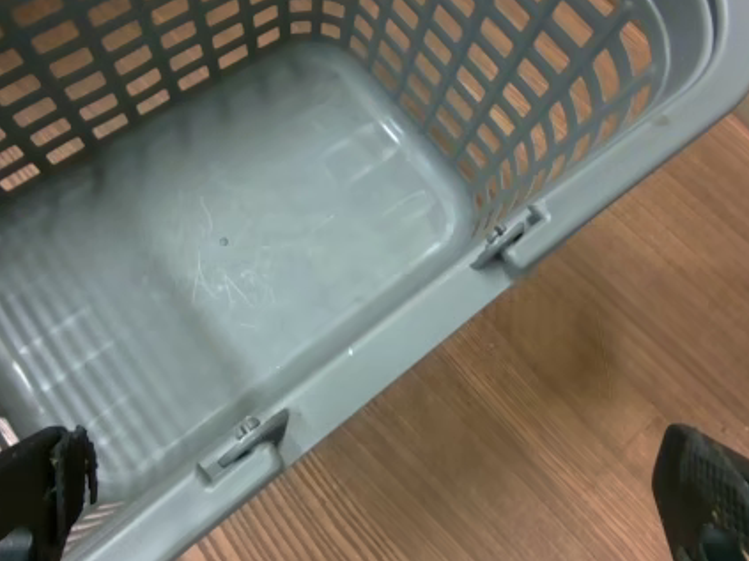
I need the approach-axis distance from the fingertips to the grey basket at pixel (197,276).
That'd be 30.2 centimetres.
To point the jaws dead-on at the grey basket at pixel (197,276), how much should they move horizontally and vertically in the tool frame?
You'd move 12.6 centimetres to the left and 12.9 centimetres down.
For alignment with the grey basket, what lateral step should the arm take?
Should be 12.6 centimetres to the left.
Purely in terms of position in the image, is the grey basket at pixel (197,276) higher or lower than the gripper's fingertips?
In the image, the grey basket at pixel (197,276) appears higher than the gripper's fingertips.
